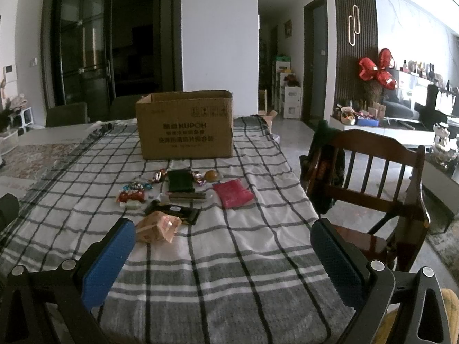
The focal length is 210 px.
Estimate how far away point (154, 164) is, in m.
0.494
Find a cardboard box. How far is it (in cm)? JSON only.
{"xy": [178, 125], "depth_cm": 48.2}
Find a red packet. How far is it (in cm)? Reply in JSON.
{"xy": [232, 194], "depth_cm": 35.5}
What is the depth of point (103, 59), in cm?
157.3
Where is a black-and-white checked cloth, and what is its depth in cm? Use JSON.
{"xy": [240, 286], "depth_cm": 20.9}
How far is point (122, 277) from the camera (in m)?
0.211
